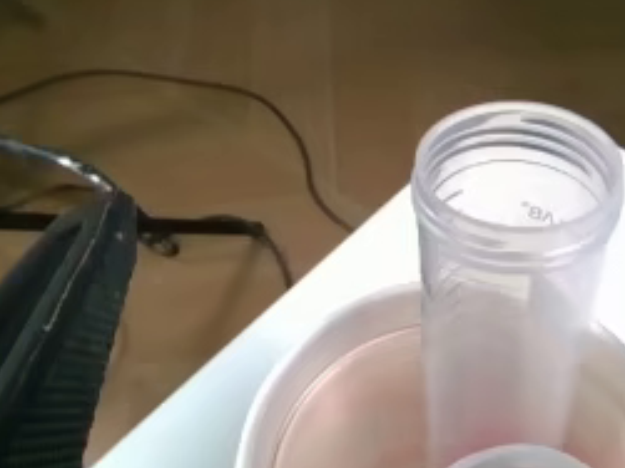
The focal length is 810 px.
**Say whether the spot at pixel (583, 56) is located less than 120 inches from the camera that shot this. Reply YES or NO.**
YES

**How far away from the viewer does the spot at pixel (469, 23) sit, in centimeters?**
154.7 centimeters, roughly.

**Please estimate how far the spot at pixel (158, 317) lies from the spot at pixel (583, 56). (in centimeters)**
88.6 centimeters

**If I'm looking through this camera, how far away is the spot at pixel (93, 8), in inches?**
About 68.7 inches from the camera.

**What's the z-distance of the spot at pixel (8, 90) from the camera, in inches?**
The spot at pixel (8, 90) sits about 63.2 inches away.

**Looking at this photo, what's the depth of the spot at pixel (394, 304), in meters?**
0.156 meters, roughly.

